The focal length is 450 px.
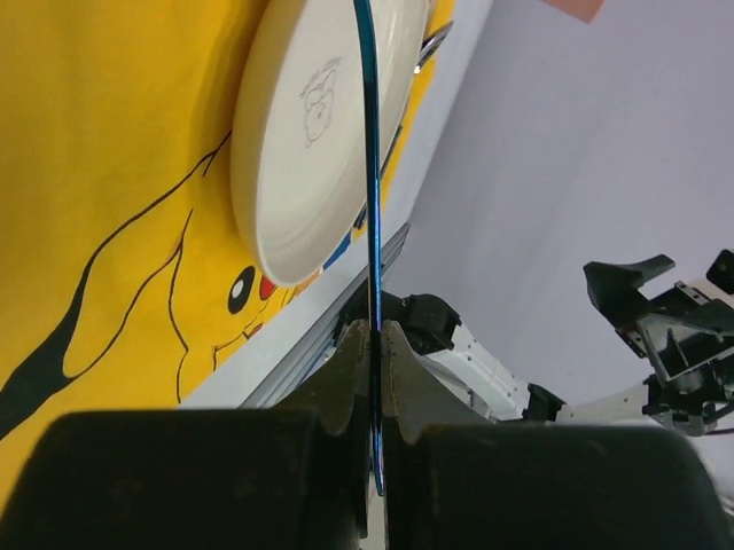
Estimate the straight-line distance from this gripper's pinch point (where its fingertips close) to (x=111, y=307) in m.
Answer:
0.094

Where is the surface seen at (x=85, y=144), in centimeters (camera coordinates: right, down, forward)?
(-7.7, -3.5, 11.9)

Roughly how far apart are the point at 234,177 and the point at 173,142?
2.8 cm

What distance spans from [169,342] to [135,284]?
50 millimetres

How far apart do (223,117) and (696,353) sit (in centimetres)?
49.8

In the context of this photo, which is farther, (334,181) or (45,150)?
(334,181)

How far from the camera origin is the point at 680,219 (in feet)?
2.687

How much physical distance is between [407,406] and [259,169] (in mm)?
114

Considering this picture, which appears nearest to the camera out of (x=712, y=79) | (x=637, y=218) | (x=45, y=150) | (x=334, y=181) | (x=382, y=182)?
(x=45, y=150)

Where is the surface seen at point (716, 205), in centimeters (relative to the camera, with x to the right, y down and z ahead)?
(61.6, -12.6, 79.4)

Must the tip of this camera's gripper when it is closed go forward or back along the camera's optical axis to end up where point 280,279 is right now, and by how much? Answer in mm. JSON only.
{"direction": "forward", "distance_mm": 90}

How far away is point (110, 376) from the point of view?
0.175 metres

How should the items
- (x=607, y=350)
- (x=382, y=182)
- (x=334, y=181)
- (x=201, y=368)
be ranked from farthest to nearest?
(x=607, y=350)
(x=382, y=182)
(x=334, y=181)
(x=201, y=368)

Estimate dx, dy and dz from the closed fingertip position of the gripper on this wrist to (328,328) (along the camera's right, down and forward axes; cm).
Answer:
(-6.0, 5.1, 44.7)

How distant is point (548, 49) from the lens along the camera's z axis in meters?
0.782

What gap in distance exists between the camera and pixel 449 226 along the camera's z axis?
95.2 cm

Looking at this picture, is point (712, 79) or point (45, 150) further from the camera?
point (712, 79)

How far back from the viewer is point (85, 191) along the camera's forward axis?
0.412ft

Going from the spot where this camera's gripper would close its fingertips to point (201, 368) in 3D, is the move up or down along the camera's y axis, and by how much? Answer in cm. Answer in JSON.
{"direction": "down", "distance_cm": 3.4}

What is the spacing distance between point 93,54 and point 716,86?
93.1cm

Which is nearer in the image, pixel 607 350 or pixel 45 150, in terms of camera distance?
pixel 45 150

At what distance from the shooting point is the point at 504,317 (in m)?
1.004

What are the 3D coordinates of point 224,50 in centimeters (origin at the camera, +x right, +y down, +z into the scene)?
(-5.2, -7.8, 15.4)

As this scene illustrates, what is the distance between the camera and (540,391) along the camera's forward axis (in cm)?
78.7

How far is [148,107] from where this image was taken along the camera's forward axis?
0.134 meters

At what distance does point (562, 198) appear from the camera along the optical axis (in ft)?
2.848
